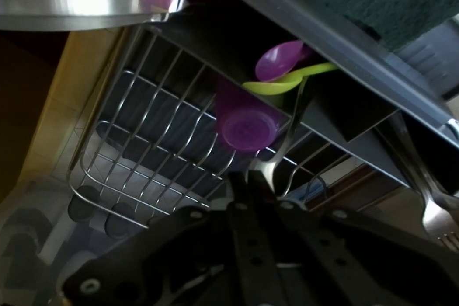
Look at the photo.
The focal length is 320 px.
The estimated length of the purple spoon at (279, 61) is 3.6 cm.
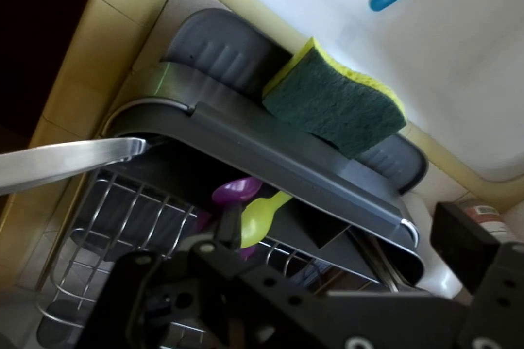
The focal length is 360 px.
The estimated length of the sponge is 11.6 cm.
